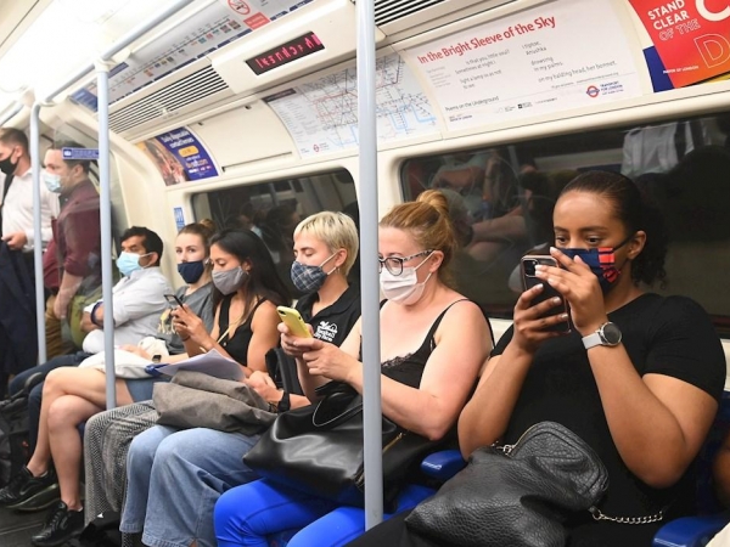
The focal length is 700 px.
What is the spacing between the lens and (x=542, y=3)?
2.41 metres

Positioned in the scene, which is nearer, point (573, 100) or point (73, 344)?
point (573, 100)

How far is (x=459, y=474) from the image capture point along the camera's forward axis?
1744 mm

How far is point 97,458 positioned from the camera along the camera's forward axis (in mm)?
3173

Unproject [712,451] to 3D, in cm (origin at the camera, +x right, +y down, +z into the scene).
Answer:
(101, 52, 201)

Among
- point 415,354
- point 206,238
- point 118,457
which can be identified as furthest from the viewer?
point 206,238

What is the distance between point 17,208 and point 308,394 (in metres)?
3.43

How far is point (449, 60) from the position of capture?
2.91m

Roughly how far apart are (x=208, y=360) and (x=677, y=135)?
195 cm

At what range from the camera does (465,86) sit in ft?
9.54

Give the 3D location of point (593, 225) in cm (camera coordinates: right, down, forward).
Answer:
(64, -13, 194)

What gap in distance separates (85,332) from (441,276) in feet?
9.27

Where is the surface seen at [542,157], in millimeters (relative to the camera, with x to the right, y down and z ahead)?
(738, -484, 2884)

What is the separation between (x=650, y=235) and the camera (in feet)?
6.76

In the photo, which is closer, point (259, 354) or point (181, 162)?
point (259, 354)

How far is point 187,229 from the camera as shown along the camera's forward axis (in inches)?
176

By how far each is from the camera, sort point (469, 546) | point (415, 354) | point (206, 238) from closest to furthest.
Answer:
1. point (469, 546)
2. point (415, 354)
3. point (206, 238)

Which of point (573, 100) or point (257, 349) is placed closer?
point (573, 100)

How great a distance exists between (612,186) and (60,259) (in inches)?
149

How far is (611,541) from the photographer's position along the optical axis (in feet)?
5.50

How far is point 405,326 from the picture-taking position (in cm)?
253

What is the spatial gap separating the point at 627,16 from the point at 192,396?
209 centimetres

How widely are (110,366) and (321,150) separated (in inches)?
63.5
